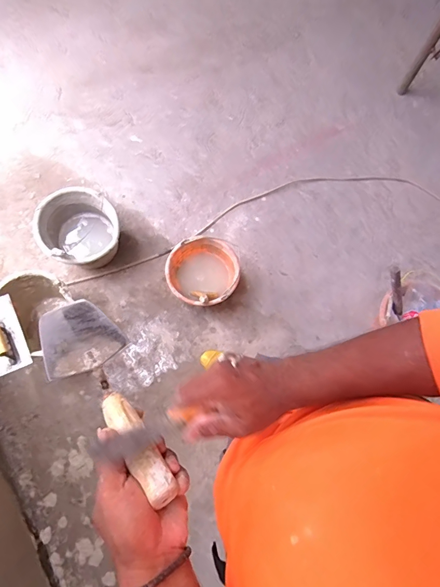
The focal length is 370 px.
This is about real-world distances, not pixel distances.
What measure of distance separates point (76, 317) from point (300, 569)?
36.3cm

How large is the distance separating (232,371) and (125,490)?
153 millimetres

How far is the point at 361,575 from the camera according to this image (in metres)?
0.22

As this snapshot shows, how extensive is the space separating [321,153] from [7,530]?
1.71 meters

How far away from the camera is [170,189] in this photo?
151.6cm

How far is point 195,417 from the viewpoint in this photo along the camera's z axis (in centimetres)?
38.8

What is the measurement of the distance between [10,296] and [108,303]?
1.038 ft

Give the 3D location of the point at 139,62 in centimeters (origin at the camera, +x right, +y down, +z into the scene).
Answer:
(-36.9, -105.6, 170.4)

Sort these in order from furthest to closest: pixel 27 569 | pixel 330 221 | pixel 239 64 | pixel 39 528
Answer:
pixel 239 64, pixel 330 221, pixel 39 528, pixel 27 569

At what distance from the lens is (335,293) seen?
141.4 centimetres

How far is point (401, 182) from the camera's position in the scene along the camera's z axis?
1.56 m

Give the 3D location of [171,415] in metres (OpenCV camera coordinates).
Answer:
(-0.050, 0.127, 0.386)

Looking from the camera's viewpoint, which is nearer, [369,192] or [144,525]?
[144,525]

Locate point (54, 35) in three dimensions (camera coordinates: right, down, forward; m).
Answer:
(-0.766, -1.196, 1.724)

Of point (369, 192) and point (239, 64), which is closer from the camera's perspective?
point (369, 192)

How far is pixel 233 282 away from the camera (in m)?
1.28

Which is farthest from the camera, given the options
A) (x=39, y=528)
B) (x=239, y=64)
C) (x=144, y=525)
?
(x=239, y=64)

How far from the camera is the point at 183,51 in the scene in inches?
68.14

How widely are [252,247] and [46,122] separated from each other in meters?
1.03

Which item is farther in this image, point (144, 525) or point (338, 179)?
point (338, 179)

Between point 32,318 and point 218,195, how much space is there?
0.84 m

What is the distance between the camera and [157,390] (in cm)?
131.0

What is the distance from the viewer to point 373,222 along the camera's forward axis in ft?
4.89
